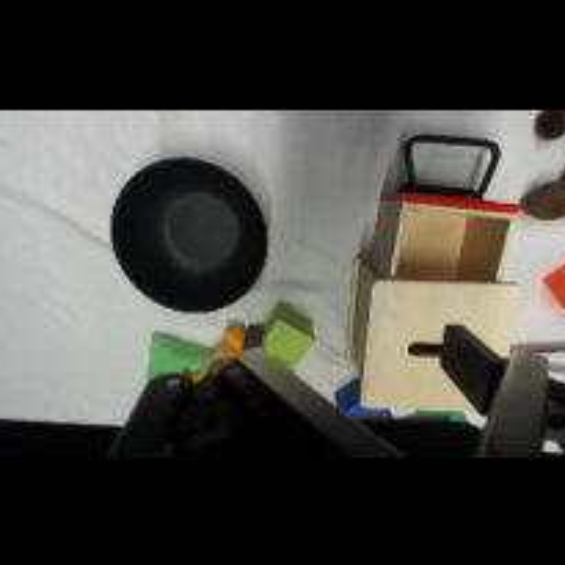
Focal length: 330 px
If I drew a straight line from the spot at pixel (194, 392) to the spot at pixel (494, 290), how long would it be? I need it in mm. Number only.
341
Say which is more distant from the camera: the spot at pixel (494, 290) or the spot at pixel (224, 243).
spot at pixel (224, 243)
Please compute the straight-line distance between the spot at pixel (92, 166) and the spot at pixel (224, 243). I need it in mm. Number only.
183
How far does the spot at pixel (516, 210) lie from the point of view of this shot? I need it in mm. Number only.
329
